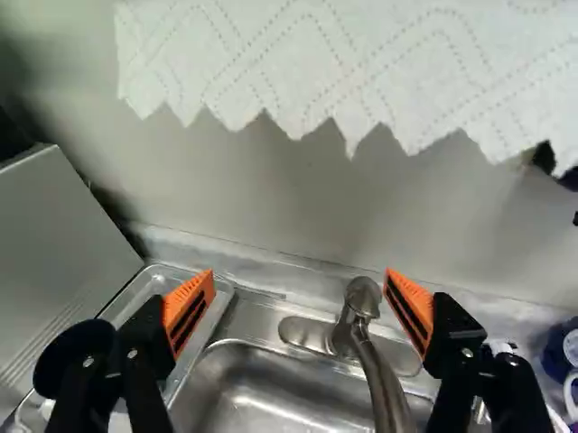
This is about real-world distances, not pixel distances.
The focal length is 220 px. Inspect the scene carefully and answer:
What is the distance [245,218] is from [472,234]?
1.220ft

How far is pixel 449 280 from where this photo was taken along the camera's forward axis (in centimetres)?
38.3

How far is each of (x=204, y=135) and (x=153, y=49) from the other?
256 millimetres

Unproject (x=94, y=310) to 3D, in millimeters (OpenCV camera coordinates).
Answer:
(-395, 169, 413)

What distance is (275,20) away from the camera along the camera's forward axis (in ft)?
0.23

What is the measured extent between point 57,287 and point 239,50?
1.637 feet

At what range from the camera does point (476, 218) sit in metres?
0.29

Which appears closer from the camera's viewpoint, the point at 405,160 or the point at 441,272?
the point at 405,160

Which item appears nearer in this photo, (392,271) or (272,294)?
(392,271)

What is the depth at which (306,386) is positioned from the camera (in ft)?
1.53

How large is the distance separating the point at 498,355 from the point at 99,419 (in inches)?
7.51

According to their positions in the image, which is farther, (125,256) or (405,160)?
(125,256)

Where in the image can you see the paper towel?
(315, 63)

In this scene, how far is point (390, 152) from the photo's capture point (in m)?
0.27

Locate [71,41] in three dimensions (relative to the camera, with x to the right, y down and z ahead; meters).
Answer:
(-0.302, -0.247, 0.272)

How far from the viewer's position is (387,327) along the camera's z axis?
426 millimetres

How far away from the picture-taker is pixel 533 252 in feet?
1.00

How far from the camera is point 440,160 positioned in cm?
25.7
